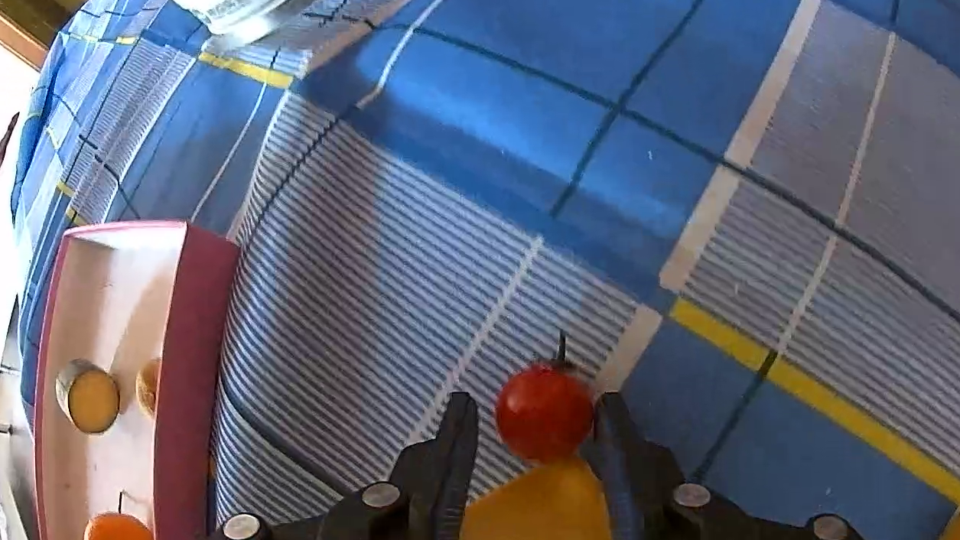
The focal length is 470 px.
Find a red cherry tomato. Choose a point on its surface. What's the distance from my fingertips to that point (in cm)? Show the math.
Where the fingertips would meet: at (539, 410), depth: about 12.9 cm
Red cherry tomato: at (542, 414), depth: about 11.3 cm
Ahead = object depth - fingertip depth = 11.3 - 12.9 = -1.6 cm
Right of the fingertips: about 0.1 cm
Down from the fingertips: about -0.4 cm
Total distance = sqrt(ahead^2 + right^2 + down^2) = sqrt((-1.6)^2 + 0.1^2 + (-0.4)^2) = 1.7 cm
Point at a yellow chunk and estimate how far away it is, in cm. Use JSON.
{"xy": [538, 528], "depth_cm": 10.1}
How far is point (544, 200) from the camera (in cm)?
14.6
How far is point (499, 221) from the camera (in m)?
0.148
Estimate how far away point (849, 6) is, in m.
0.141
